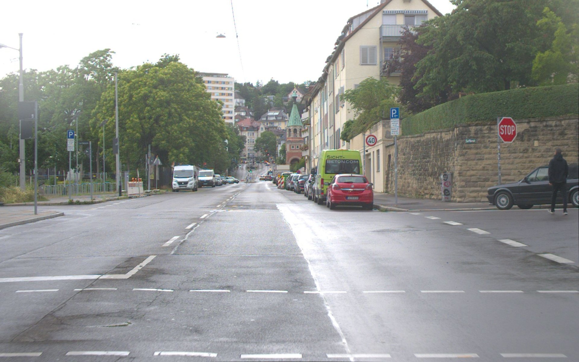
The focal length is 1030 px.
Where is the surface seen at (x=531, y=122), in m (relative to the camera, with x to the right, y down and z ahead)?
(9.02, -2.02, 38.17)

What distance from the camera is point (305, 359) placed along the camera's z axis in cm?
839

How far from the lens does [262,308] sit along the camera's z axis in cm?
1129

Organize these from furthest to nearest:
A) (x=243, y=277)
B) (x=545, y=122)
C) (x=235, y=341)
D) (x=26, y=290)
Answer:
(x=545, y=122), (x=243, y=277), (x=26, y=290), (x=235, y=341)

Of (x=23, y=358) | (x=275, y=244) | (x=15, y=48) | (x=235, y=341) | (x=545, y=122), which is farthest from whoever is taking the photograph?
(x=15, y=48)

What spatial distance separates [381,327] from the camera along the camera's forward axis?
33.1ft

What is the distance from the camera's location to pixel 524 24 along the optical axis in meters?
41.4

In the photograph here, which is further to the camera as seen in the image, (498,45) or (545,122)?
(498,45)

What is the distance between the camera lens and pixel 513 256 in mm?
17692

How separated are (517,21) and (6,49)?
31.6 meters

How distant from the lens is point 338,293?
12.8 metres

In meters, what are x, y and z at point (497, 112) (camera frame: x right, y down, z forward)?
(7.98, -2.45, 39.24)

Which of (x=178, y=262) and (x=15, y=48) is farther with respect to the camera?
(x=15, y=48)

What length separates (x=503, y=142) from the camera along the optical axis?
38.7 metres

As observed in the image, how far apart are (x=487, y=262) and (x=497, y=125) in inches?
904

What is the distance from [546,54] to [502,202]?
8900 mm

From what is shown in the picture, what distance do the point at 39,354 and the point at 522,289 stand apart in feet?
22.3

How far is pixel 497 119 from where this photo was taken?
129 ft

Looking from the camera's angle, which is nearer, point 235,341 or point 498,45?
point 235,341

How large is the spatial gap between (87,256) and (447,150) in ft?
96.1

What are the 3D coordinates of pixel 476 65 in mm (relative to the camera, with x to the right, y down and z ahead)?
(7519, -4411, 41226)

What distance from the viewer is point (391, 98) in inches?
2652

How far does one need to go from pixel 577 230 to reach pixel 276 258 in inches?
325
